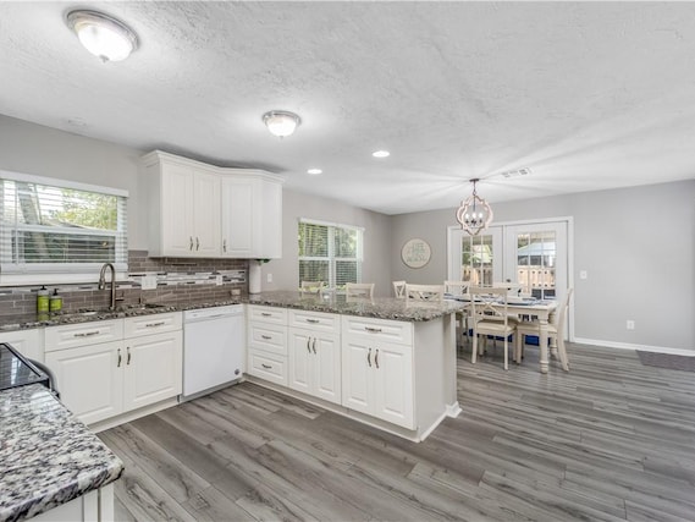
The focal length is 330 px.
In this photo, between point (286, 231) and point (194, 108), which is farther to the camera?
point (286, 231)

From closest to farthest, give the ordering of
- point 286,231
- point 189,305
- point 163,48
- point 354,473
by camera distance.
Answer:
point 163,48
point 354,473
point 189,305
point 286,231

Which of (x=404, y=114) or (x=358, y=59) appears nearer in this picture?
(x=358, y=59)

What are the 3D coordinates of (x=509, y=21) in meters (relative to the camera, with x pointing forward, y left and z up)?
(1.58, -0.75, 1.11)

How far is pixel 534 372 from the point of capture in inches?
152

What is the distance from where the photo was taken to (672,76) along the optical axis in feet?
6.72

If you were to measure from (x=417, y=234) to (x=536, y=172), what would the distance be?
2.92 meters

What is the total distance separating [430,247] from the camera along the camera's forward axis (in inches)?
262

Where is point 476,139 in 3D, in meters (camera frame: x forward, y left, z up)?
(3.05, -1.15, 1.08)

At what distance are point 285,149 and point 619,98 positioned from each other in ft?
8.51

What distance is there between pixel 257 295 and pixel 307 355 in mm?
1229

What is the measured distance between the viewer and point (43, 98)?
2.14m

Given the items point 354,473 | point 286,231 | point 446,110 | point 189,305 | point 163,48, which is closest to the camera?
point 163,48

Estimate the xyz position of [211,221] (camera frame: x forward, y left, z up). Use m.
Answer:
(3.47, 1.45, 0.41)

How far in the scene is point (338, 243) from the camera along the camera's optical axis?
5.87 meters

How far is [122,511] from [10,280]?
190 centimetres

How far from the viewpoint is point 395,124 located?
106 inches

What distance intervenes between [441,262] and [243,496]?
545 centimetres

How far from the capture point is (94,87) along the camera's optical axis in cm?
202

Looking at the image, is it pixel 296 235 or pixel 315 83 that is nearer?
pixel 315 83

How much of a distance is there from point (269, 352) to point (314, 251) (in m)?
2.39

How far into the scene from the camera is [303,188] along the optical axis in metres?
4.84

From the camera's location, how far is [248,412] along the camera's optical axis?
274cm
